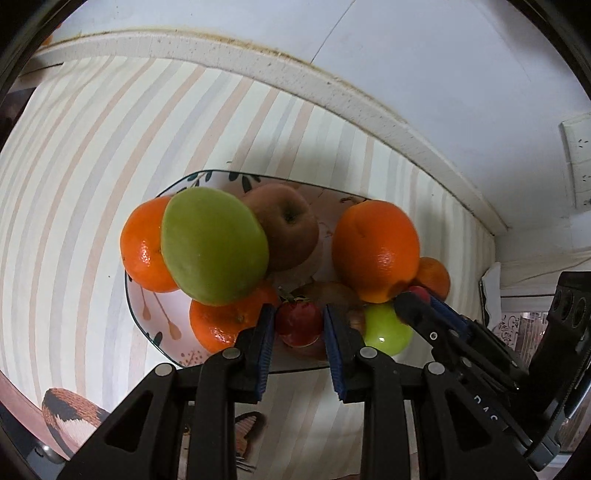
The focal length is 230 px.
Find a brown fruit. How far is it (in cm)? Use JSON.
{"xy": [284, 214], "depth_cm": 13.6}
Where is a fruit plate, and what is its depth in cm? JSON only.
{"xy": [161, 315], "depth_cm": 14.5}
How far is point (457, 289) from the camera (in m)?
0.308
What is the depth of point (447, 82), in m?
0.155
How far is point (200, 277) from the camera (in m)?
0.091
